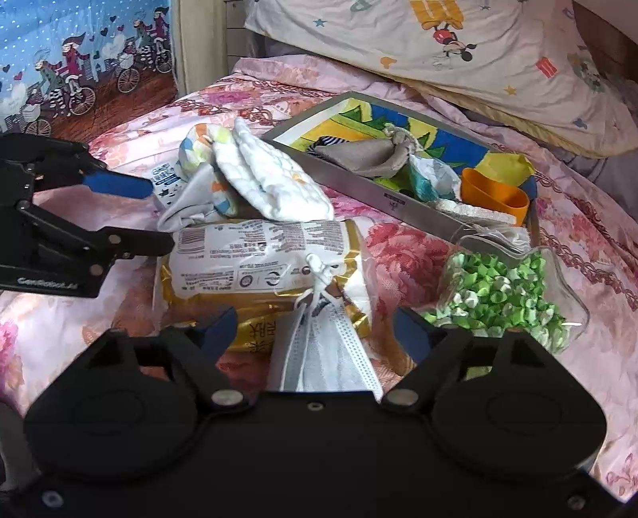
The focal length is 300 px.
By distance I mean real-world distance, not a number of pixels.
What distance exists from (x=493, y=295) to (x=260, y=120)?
543mm

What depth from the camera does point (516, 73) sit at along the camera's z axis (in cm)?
41.2

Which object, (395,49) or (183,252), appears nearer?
(183,252)

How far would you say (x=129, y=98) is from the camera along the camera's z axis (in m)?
0.836

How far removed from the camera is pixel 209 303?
8.15 inches

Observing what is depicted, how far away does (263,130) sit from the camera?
0.546m

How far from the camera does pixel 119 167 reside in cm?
41.1

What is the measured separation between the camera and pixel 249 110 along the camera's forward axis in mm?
582

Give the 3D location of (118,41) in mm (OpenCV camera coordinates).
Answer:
(-701, -727, 648)

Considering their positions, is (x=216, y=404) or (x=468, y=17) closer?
(x=216, y=404)

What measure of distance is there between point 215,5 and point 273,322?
4.494 ft

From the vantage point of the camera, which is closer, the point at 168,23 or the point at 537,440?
the point at 537,440

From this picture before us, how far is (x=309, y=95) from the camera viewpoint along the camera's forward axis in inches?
23.53

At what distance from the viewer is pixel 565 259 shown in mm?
348

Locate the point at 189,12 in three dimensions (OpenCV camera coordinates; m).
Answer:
(-0.538, -0.979, 0.834)

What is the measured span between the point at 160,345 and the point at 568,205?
64.3cm

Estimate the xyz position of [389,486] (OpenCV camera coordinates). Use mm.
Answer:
(11, 37, 34)

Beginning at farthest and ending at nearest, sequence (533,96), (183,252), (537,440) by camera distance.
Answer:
(533,96) > (183,252) > (537,440)

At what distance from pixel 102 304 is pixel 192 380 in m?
0.276

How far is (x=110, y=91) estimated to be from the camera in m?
0.738

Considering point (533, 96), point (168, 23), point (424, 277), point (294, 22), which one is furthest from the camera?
point (168, 23)

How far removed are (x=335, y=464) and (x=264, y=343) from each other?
17.8 centimetres
